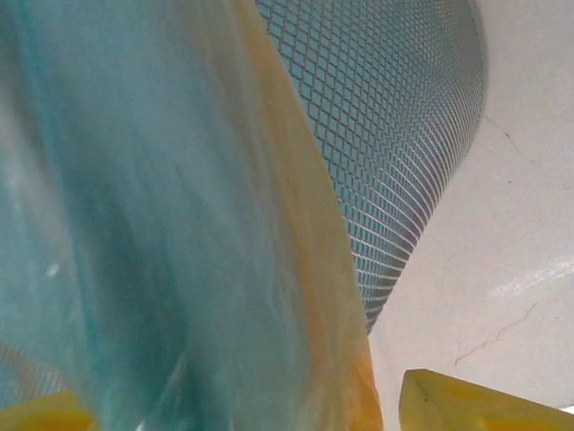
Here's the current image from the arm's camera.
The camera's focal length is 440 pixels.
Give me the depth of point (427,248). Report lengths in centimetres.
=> Approx. 33.7 centimetres
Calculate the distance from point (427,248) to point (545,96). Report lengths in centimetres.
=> Approx. 13.1 centimetres
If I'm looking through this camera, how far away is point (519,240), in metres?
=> Approx. 0.296 metres
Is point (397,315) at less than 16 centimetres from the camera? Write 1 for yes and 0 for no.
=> 0
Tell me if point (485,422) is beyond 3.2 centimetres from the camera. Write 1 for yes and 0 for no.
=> 1
